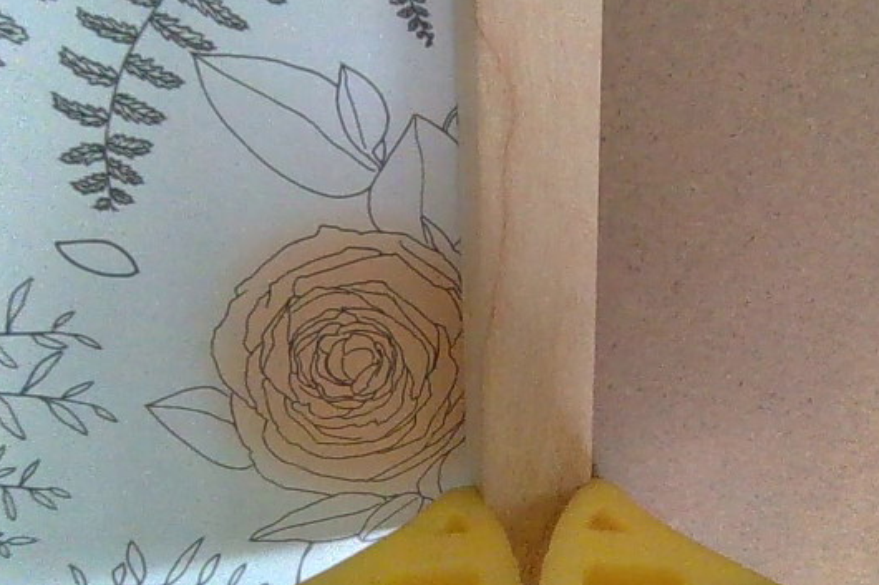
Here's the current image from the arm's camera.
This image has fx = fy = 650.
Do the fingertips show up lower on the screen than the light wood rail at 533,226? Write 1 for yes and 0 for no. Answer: 1
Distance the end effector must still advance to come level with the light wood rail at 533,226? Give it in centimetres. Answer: approx. 0.9 cm
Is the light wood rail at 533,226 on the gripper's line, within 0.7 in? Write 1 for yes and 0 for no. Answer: 0
